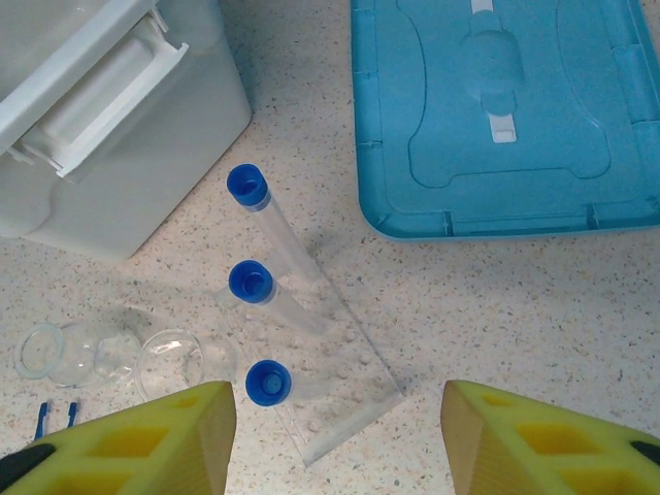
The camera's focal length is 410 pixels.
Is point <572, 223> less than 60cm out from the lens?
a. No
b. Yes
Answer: b
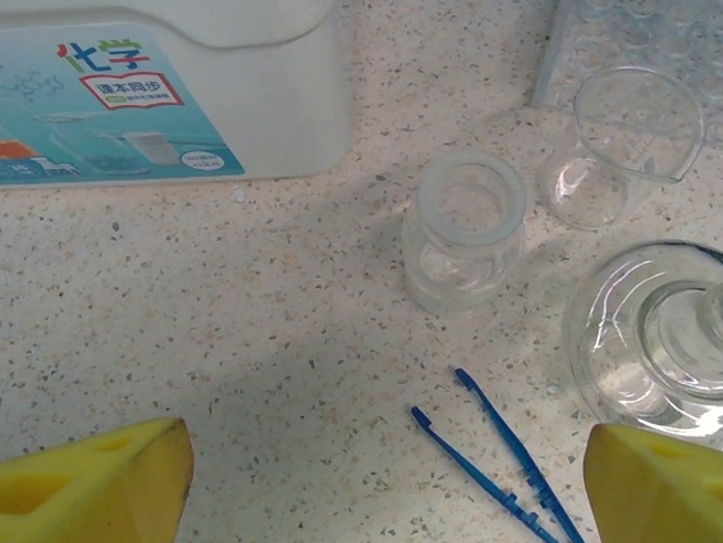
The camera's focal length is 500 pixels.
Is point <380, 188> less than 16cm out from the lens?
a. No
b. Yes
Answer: a
